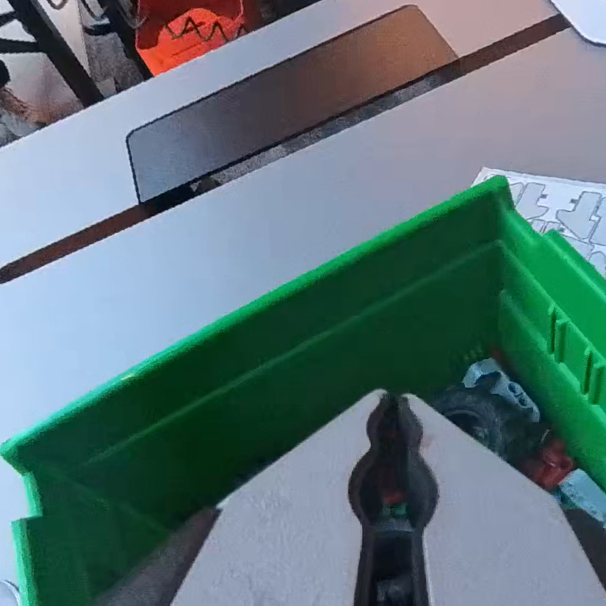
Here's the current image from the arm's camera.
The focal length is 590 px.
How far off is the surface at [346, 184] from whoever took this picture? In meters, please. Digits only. 0.428
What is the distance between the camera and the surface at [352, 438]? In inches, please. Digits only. 4.3
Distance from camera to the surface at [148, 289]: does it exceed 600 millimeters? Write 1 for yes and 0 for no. 0
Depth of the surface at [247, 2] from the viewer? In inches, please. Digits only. 74.5
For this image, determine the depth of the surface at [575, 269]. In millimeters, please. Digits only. 194
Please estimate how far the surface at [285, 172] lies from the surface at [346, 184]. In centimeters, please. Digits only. 5.1
